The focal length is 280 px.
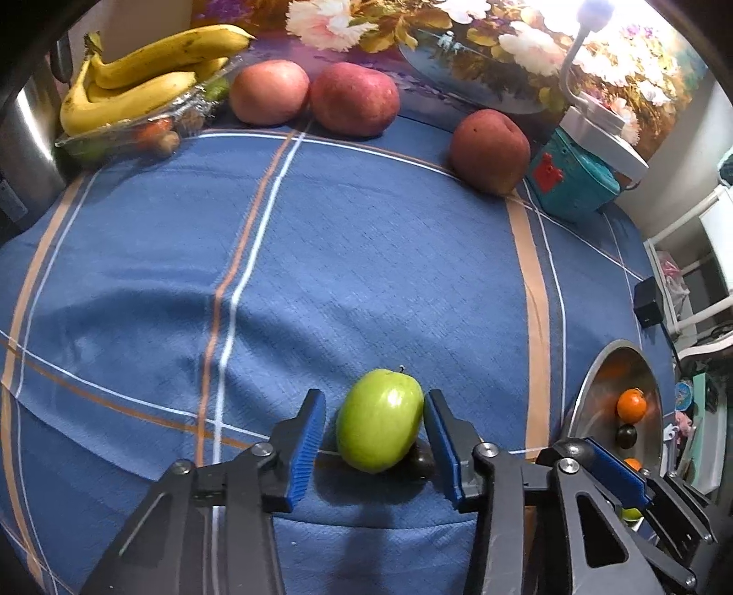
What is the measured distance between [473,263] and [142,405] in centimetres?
23.4

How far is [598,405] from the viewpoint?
0.631ft

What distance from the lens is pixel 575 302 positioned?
0.212 metres

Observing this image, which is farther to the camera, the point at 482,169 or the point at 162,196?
the point at 482,169

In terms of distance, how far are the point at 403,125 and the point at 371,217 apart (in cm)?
14.9

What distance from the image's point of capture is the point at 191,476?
0.060 meters

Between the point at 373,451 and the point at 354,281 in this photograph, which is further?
the point at 354,281

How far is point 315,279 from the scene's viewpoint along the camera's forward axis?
0.529 feet

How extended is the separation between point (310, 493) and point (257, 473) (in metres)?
0.077

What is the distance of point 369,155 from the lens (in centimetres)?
20.5

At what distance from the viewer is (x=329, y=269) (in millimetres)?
165

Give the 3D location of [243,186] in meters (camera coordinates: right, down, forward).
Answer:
(-0.092, -0.098, 0.170)

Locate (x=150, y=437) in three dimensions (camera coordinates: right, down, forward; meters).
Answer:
(-0.122, 0.064, 0.111)

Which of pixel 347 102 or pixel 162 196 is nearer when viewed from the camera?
pixel 162 196

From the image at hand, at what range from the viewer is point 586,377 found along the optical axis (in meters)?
0.155

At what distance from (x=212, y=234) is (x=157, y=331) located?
0.072 meters

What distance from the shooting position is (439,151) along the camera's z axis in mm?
234
